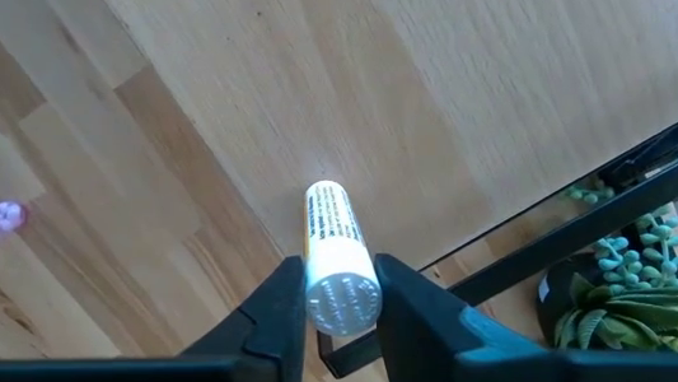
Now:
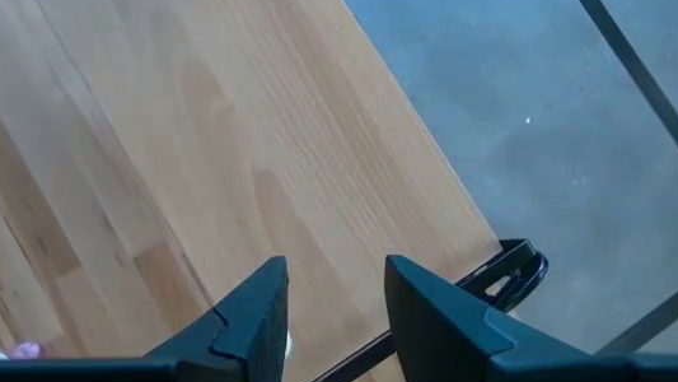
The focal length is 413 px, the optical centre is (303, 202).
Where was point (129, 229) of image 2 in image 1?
[102, 46]
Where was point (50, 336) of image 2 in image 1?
[30, 194]
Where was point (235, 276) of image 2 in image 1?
[260, 127]
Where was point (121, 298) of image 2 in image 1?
[110, 146]
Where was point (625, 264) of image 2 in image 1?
out of view
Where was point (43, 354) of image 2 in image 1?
[27, 216]
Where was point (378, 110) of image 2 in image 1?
out of view
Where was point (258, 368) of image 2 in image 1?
on the gripper
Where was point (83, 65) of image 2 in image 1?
out of view
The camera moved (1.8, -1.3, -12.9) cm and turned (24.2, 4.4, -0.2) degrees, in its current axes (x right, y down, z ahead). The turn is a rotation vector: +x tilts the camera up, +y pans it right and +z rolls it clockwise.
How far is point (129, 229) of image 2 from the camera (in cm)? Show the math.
Same point in image 1: (102, 46)
Lens distortion: small
With the camera's turn undone = (102, 46) rotated by (-24.2, -4.4, 0.2) degrees = (76, 224)
Shift in x = 76 - 129 = -53 px
Pixels from centre = 76 - 303 = -227 px
Depth = (focal length * move right - pixels from centre * move ahead) / shift = (413 * 1.8 - (-227) * (-12.9)) / (-53) = (743.4 - 2928.3) / (-53) = -2184.9 / (-53) = 41.2 cm
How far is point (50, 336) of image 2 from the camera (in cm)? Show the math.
Same point in image 1: (30, 194)
Lens distortion: small
With the camera's turn undone = (30, 194) rotated by (-24.2, -4.4, 0.2) degrees = (-46, 382)
Shift in x = -46 - 50 = -96 px
Pixels from centre = -46 - 303 = -349 px
Depth = (focal length * move right - pixels from centre * move ahead) / shift = (413 * 1.8 - (-349) * (-12.9)) / (-96) = (743.4 - 4502.1) / (-96) = -3758.7 / (-96) = 39.2 cm
